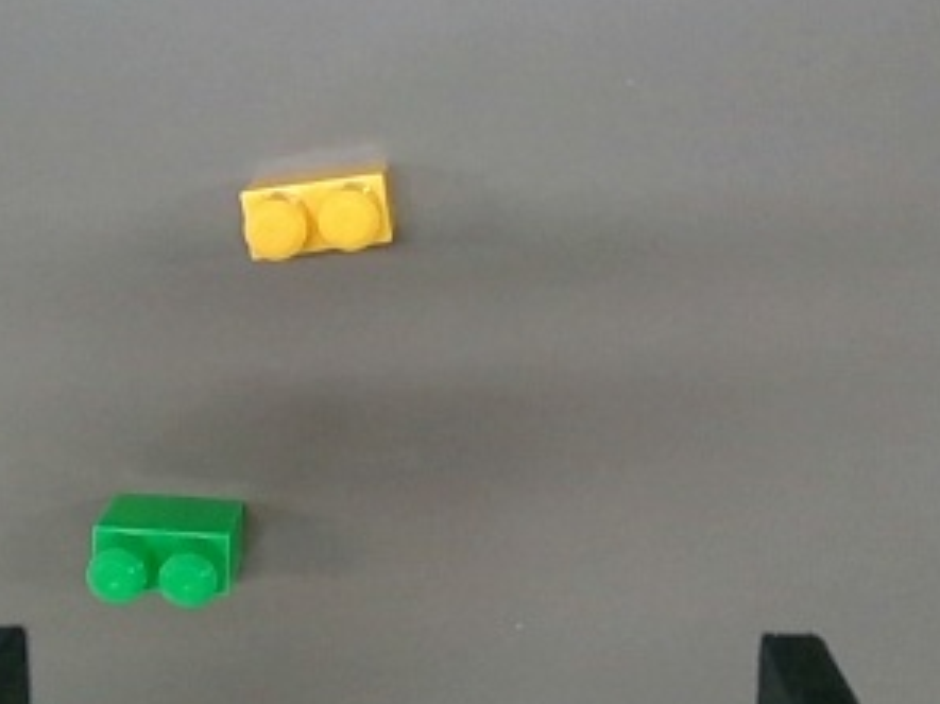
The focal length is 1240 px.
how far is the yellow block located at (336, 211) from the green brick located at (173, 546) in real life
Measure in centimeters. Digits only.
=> 17.4
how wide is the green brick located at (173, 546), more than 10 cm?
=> nope
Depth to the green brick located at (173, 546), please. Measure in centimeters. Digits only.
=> 56.0
